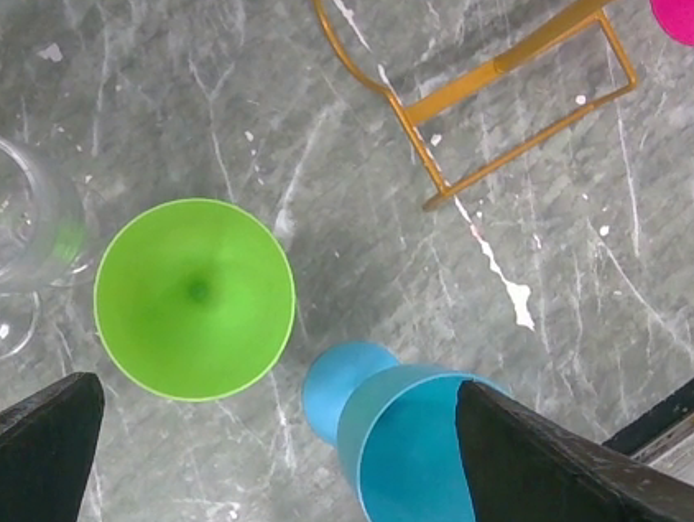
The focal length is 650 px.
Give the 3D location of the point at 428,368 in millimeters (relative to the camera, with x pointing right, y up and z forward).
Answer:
(38, -50, 305)

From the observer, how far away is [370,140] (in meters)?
0.450

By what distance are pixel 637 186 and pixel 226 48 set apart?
0.310 meters

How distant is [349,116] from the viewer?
0.447 m

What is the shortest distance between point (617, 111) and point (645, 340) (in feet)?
0.552

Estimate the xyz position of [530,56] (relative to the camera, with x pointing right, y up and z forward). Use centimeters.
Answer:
(11.3, 12.6, 42.1)

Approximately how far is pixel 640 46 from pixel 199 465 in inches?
17.00

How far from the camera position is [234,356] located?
300 millimetres

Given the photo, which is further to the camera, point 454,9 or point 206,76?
point 454,9

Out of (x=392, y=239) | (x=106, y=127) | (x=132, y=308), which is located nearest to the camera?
(x=132, y=308)

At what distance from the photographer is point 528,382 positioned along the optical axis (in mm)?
474

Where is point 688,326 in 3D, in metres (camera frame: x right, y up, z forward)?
(0.254, -0.050, 0.503)

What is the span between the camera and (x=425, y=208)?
455 mm

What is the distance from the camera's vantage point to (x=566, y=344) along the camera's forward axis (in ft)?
1.577

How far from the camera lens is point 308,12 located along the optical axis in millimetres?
441

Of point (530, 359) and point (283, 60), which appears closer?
point (283, 60)

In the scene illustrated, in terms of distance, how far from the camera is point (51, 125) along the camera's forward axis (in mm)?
402

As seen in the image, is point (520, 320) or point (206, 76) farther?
point (520, 320)

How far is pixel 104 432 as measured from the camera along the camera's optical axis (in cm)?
40.5

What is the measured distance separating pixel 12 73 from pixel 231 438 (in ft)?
0.905

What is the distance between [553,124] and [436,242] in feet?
0.393

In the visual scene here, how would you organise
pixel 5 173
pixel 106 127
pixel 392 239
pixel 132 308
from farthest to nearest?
pixel 392 239, pixel 106 127, pixel 132 308, pixel 5 173

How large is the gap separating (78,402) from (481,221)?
0.373m
